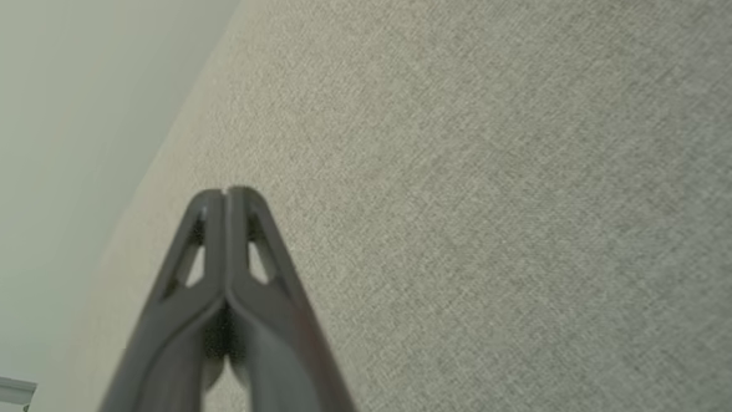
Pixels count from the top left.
Between the point at x=346, y=72 and the point at x=276, y=44, which is nearer the lens?
(A) the point at x=276, y=44 (B) the point at x=346, y=72
Answer: (B)
What depth does the camera see the point at x=647, y=47 at?
(A) 19.1 cm (B) 32.4 cm
Answer: (A)
what depth is the point at x=178, y=324 at
(A) 11.8 cm (B) 28.2 cm (C) 18.2 cm (D) 7.6 cm
Answer: (D)
For this photo, is the point at x=682, y=36 or the point at x=112, y=55 closer to the camera?
(A) the point at x=112, y=55 (B) the point at x=682, y=36
Answer: (B)
depth of the point at x=496, y=309
(A) 36.6 cm (B) 20.8 cm
Answer: (B)
